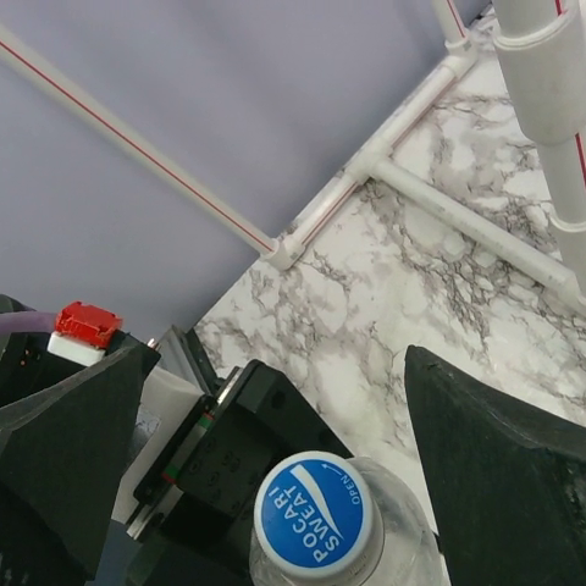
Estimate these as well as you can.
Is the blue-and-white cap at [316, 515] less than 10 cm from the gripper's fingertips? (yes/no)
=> yes
